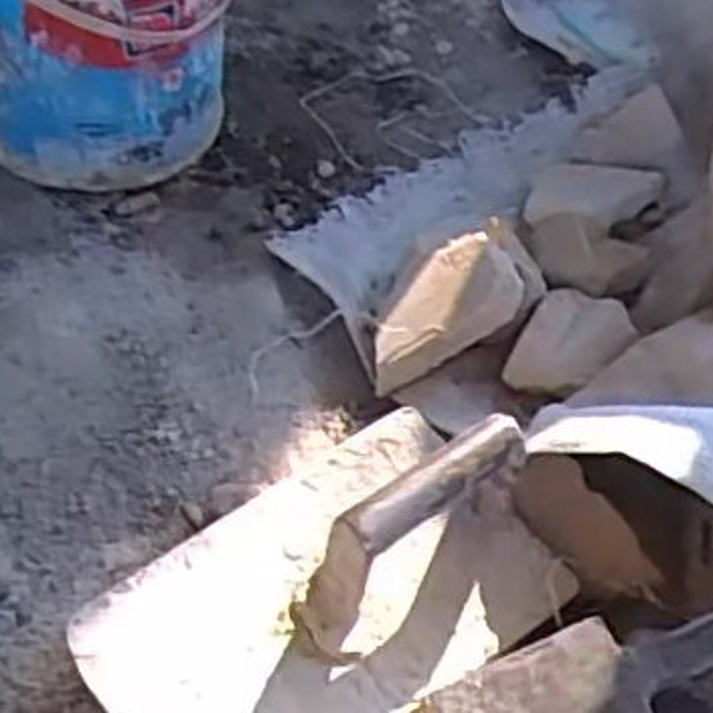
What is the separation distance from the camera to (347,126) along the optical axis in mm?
864

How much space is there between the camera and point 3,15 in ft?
2.258

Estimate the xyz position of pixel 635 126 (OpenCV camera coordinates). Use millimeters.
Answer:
(202, -167, 853)

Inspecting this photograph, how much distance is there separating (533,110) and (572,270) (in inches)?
7.90

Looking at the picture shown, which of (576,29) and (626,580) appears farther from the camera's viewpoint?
(576,29)

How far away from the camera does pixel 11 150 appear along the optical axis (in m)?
0.783

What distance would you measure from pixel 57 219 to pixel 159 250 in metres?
0.071

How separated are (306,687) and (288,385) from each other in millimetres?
206

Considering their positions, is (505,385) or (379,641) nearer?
(379,641)

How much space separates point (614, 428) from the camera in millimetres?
607

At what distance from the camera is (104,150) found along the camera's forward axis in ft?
2.538

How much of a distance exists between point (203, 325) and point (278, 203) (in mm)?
111

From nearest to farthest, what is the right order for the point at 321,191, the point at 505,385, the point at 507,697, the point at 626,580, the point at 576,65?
the point at 507,697
the point at 626,580
the point at 505,385
the point at 321,191
the point at 576,65

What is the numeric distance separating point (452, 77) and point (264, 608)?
19.28 inches

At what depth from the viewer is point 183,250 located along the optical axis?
30.48 inches

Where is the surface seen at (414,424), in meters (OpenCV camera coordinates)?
(0.032, 0.038, 0.671)

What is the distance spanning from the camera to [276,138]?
0.841 meters

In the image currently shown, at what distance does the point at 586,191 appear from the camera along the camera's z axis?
832 mm

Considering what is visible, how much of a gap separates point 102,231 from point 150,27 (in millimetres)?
145

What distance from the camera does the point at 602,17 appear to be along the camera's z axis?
98.0 cm

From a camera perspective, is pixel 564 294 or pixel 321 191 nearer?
pixel 564 294

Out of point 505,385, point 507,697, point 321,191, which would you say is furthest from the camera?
point 321,191

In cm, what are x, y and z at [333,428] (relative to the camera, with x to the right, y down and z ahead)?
(-1.4, 4.2, 71.5)
